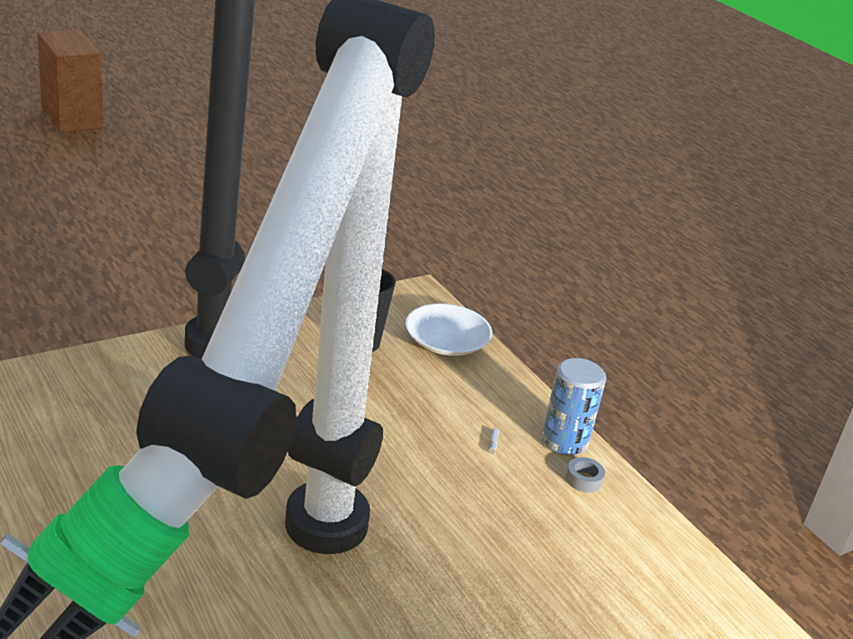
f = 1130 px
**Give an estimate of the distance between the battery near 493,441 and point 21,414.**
0.62 m

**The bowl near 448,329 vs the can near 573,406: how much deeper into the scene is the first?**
0.27 m

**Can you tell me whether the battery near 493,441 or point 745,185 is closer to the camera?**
the battery near 493,441

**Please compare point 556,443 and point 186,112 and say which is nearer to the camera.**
point 556,443

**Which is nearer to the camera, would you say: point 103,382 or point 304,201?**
point 304,201

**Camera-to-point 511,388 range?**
1.65 m

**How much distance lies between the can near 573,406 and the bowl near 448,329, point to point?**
0.33 m

